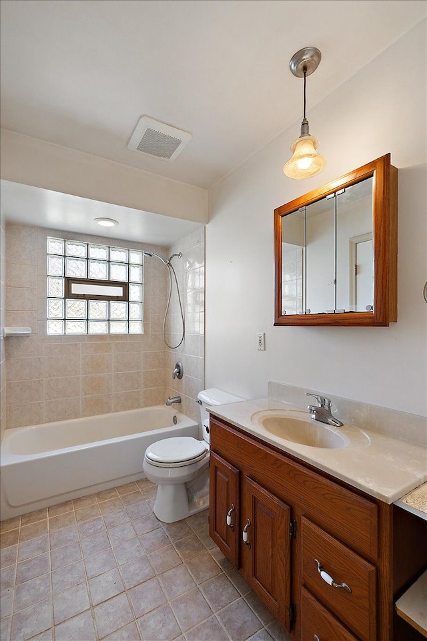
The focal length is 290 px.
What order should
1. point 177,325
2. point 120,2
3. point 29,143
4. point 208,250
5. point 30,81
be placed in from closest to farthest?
point 120,2, point 30,81, point 29,143, point 208,250, point 177,325

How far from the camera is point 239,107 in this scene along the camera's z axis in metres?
1.61

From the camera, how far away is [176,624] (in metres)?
1.28

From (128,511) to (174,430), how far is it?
705 mm

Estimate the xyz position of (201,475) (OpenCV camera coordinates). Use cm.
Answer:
(-9, 115, 217)

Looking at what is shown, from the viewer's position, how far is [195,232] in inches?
109

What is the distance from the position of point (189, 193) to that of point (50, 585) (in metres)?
2.69

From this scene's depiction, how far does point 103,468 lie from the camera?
7.65 feet

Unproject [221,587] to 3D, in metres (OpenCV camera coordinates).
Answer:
(0.04, 1.33, 1.46)

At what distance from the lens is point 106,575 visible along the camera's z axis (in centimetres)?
154

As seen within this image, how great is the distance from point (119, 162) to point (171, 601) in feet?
8.64

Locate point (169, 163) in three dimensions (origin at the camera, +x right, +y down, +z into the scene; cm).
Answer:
(-33, -115, 216)

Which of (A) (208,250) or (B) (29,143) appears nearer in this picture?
(B) (29,143)

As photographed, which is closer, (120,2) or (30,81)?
(120,2)

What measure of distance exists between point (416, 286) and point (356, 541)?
924 mm

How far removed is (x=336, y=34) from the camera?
1200 mm

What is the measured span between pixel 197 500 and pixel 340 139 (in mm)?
2413

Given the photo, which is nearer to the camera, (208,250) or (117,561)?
(117,561)

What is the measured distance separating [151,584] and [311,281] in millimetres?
1749

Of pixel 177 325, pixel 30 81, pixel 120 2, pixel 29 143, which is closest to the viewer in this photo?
pixel 120 2

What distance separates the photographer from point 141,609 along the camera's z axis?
1346mm

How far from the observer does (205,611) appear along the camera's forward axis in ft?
4.39

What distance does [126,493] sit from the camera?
7.57 ft
